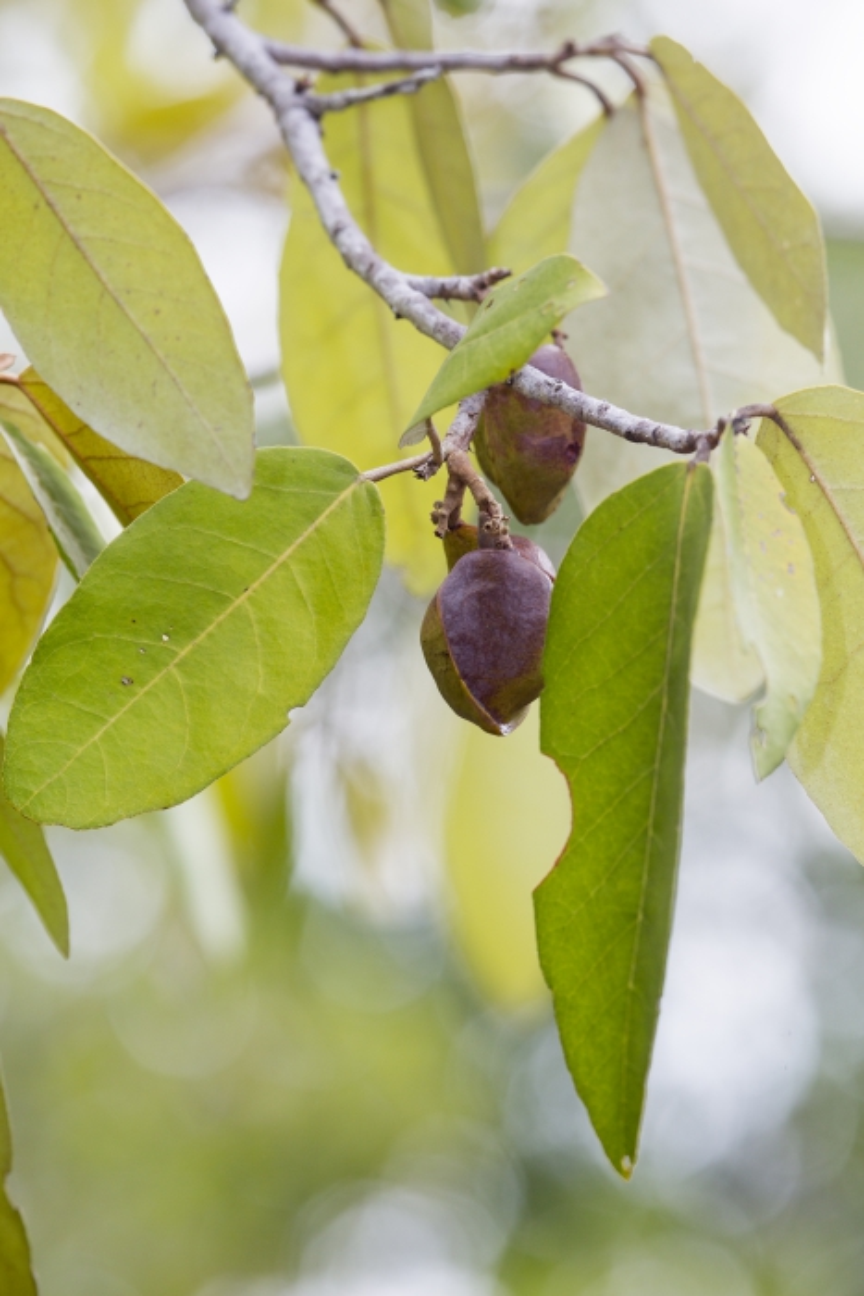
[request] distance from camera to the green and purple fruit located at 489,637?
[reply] approximately 0.253 m
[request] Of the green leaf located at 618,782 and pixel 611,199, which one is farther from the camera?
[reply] pixel 611,199
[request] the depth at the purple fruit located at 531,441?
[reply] approximately 0.276 m
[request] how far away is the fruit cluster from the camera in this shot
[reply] approximately 0.257 m
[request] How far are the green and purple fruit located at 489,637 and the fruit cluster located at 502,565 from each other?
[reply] approximately 0.011 m
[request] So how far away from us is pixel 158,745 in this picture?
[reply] approximately 0.249 m
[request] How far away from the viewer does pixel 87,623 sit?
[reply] approximately 0.250 m
